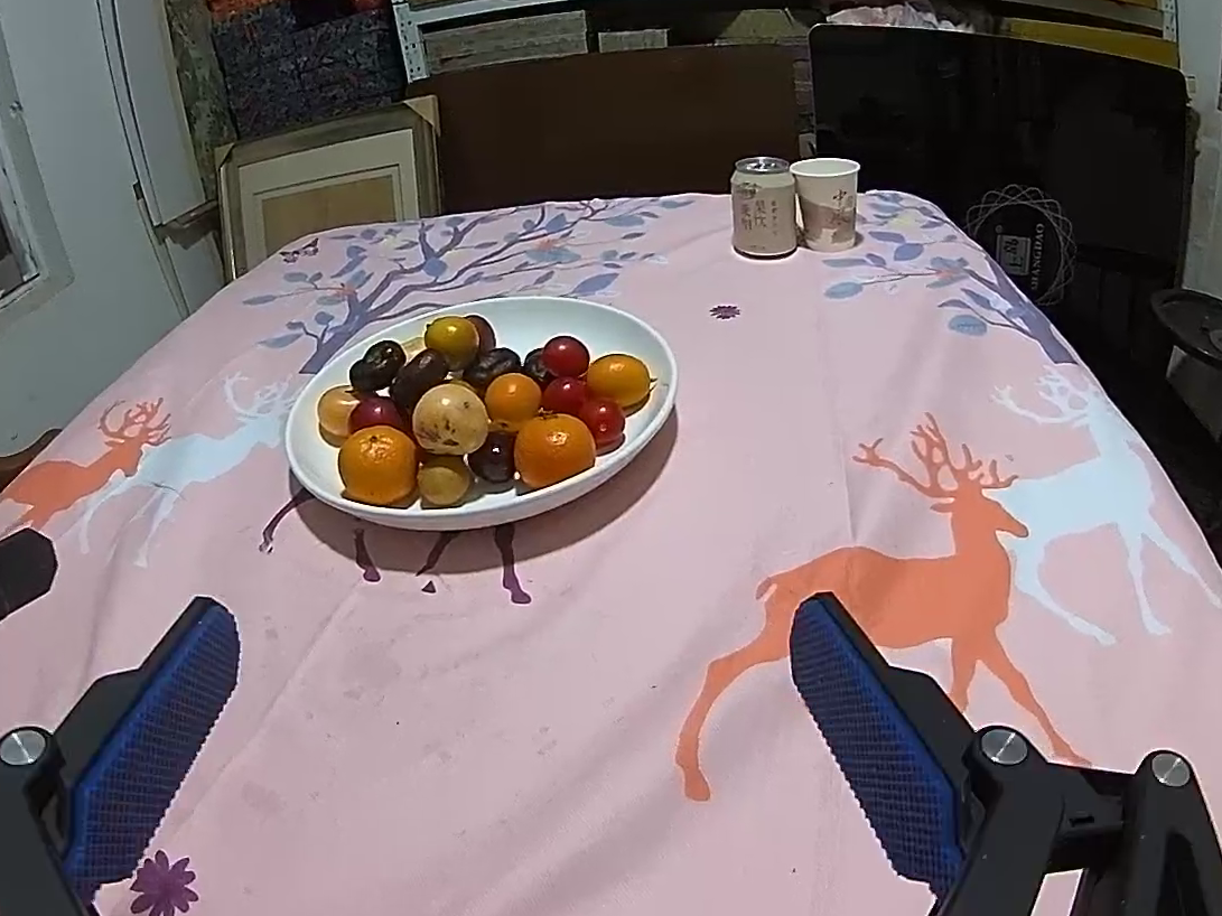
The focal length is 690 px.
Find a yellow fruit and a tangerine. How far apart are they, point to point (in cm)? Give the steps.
Yellow fruit: at (378, 460), depth ≈ 37.9 cm
Tangerine: at (552, 450), depth ≈ 36.6 cm
Difference in the image plane ≈ 9.7 cm
Depth difference = 37.9 − 36.6 = 1.3 cm
Straight-line distance = √(difference in the image plane² + depth difference²) = √(9.7² + 1.3²) = 9.8 cm
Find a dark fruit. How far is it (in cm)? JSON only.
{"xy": [384, 360], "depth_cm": 44.3}
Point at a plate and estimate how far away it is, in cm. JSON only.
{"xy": [526, 325], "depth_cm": 53.9}
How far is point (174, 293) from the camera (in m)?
1.672
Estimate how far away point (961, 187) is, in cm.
119.7
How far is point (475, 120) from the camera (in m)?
1.515
